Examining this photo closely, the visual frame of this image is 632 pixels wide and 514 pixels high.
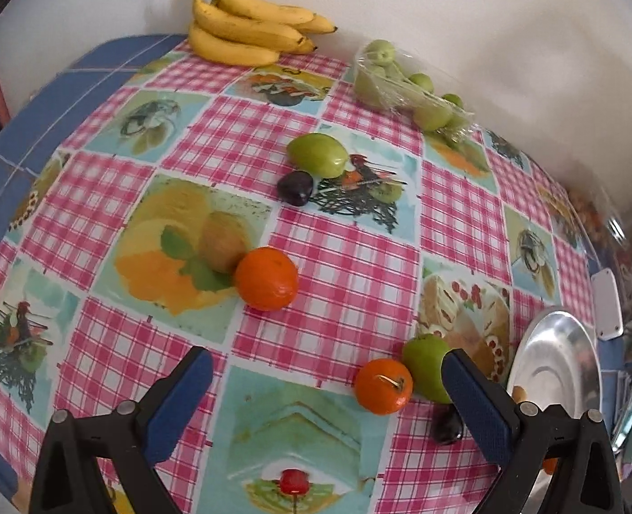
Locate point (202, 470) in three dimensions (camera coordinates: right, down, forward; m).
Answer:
(-0.074, 0.134, 0.125)

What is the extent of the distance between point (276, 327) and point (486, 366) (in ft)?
0.611

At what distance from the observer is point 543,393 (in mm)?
195

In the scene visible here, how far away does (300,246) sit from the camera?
0.211 m

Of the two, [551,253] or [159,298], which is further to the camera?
[551,253]

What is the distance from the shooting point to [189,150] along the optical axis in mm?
231

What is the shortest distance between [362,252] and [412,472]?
180 mm

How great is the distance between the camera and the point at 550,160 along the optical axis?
0.381 meters

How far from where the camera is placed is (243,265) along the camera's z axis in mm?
163

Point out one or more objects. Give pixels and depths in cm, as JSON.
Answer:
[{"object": "larger orange", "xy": [266, 278], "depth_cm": 16.1}, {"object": "dark plum", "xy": [446, 429], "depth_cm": 14.9}, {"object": "green fruit", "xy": [425, 366], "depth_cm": 15.9}, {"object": "chequered tablecloth", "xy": [356, 275], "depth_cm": 21.0}, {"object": "stem", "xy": [399, 384], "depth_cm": 14.8}]

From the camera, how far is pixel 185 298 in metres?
0.175

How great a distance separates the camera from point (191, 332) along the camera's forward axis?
16.6cm

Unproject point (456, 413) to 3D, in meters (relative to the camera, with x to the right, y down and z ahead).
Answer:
(0.101, 0.112, 0.157)

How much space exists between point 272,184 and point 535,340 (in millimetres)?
309

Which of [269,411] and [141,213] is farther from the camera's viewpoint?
[141,213]

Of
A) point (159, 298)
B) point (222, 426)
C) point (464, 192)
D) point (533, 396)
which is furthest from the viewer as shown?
point (464, 192)

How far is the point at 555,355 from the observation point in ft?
0.708

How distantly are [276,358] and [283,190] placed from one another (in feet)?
0.409
